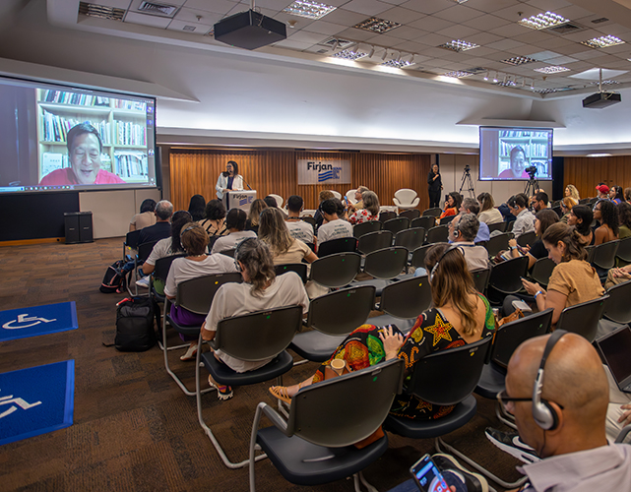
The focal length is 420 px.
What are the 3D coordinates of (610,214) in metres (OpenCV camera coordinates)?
(3.51, -0.38, 4.98)

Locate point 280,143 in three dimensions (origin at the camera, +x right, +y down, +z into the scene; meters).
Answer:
(-1.08, -3.13, 12.73)

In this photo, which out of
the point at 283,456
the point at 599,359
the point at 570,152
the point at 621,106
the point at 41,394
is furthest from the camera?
the point at 570,152

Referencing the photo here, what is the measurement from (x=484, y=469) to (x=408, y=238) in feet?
13.1

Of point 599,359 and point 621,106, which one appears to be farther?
point 621,106

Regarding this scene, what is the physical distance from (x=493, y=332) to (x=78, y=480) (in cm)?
244

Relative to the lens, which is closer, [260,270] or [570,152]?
[260,270]

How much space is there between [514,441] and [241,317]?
5.05ft

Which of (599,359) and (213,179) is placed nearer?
(599,359)

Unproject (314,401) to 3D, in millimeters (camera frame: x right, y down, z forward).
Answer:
(-4, 620, 1664)

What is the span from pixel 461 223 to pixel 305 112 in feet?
30.1

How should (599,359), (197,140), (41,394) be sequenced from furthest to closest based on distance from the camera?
(197,140)
(41,394)
(599,359)

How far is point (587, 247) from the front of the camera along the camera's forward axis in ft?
15.3

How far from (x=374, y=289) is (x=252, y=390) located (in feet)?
4.20

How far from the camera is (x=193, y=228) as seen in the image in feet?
11.6

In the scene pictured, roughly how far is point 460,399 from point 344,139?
12272 millimetres

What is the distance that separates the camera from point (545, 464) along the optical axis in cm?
89

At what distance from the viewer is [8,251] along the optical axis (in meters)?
9.70

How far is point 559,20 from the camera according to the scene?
7582mm

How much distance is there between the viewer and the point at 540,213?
4.37 metres

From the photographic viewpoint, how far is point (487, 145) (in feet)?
46.0

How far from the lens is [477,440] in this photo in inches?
105

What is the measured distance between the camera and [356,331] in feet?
7.22
